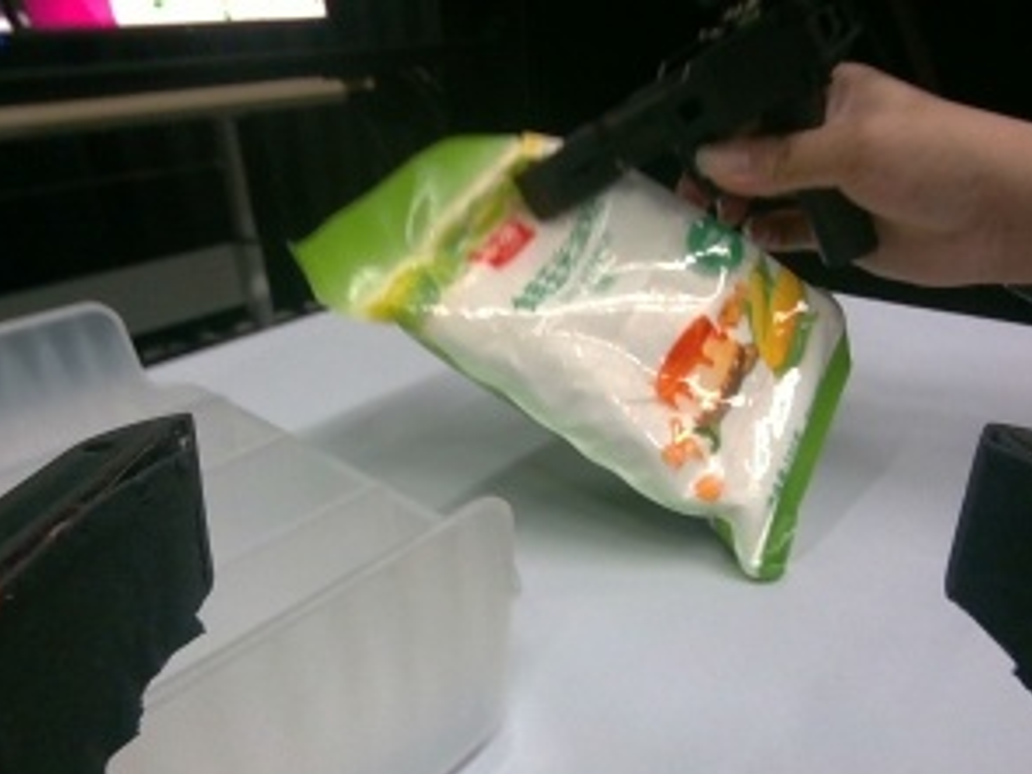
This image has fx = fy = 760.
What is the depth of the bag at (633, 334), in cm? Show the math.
Real size: about 21.1 cm
Endpoints: (389, 178), (816, 452)
Size in pixels = sqrt((816 - 389)^2 + (452 - 178)^2) = 507 px
Distance from the camera = focal length * real size / size in pixels = 760 * 21.1 / 507 = 31.6 cm
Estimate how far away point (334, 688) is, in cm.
16.0
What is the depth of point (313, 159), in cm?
208.0
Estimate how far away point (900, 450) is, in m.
0.363
